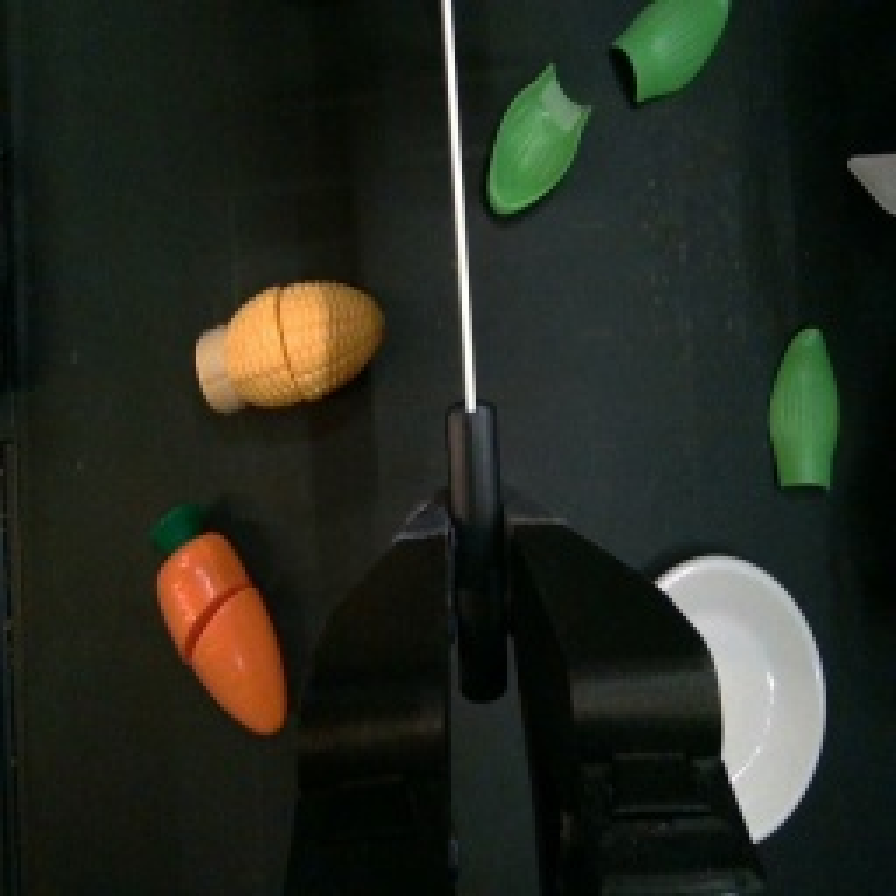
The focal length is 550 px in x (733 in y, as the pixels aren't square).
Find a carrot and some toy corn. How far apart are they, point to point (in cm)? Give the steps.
Carrot: at (218, 621), depth: about 21.7 cm
Toy corn: at (292, 344), depth: about 21.7 cm
Gap in the image plane: about 8.7 cm
Depth gap = 21.7 - 21.7 = 0.0 cm
Straight-line distance = sqrt(gap in the image plane^2 + depth gap^2) = sqrt(8.7^2 + 0.0^2) = 8.7 cm
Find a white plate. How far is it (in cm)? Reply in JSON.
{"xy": [743, 687], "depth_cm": 24.8}
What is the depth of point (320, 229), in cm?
25.5
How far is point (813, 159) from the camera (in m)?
0.271
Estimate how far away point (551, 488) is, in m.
0.252
